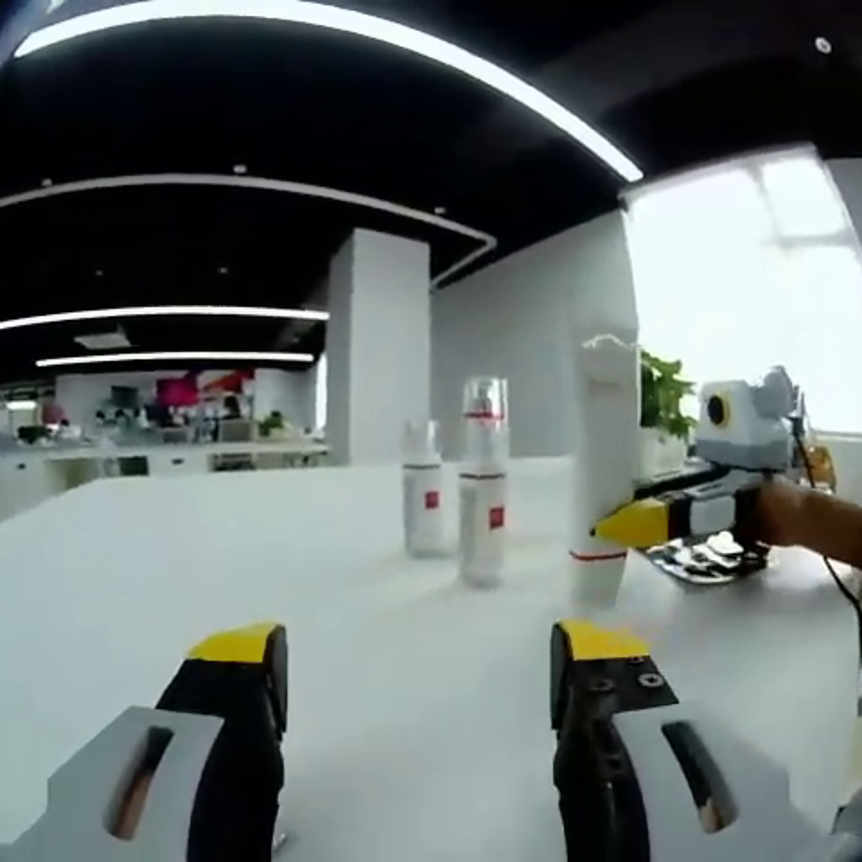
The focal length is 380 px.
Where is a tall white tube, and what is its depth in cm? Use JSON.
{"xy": [604, 360], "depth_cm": 19.9}
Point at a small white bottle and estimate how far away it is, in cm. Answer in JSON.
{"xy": [485, 394], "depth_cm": 38.1}
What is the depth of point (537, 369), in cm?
291.6
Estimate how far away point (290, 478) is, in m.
0.858
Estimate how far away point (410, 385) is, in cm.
316.0
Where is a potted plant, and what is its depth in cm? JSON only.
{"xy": [665, 430], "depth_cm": 82.5}
